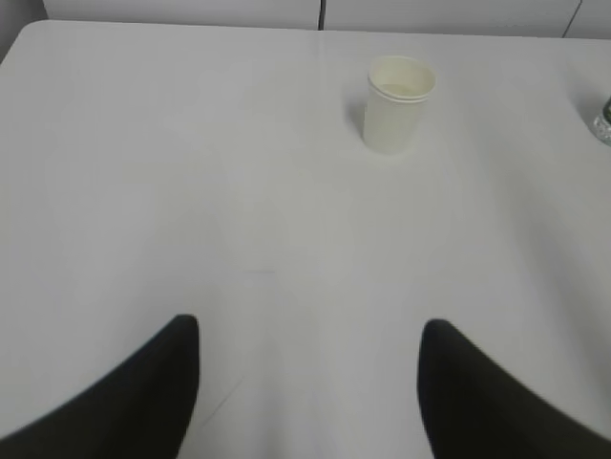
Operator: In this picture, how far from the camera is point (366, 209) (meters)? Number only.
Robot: 0.443
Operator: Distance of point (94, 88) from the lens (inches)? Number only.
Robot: 21.1
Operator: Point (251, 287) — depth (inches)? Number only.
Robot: 14.9
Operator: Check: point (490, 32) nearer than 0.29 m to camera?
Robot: No
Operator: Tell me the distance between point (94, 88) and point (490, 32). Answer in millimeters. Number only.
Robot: 553
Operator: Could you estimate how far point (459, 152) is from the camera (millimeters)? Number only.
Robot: 507
